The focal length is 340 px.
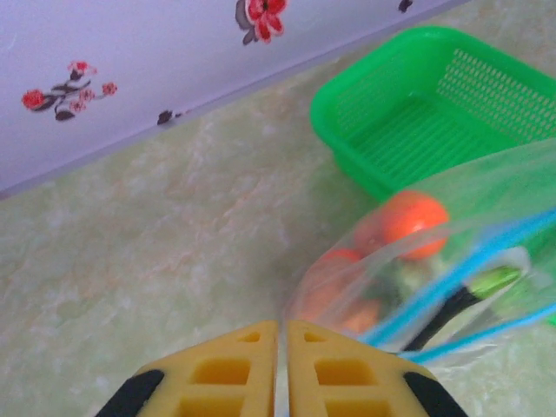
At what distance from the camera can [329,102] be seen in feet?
1.41

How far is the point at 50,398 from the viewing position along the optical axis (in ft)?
1.23

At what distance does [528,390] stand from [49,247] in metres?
0.60

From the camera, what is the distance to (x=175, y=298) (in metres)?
0.42

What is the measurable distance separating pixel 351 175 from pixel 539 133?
0.797 feet

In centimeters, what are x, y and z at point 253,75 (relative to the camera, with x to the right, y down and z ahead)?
(-4.3, -23.1, 59.0)

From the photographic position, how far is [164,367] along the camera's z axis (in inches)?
2.61

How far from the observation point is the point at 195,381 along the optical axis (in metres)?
0.07

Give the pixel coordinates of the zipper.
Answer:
(452, 280)

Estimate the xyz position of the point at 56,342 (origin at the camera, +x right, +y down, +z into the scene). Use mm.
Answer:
(-264, 160, 402)

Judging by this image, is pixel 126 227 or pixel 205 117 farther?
pixel 205 117

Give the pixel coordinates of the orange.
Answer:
[416, 221]

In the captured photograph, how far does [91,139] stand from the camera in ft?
1.75

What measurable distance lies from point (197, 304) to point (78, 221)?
219mm

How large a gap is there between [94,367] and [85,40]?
15.58 inches

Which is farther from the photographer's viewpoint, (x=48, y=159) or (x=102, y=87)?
(x=48, y=159)

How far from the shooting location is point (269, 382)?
61 millimetres

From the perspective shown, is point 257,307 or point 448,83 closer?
point 257,307

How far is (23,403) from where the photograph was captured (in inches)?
14.72
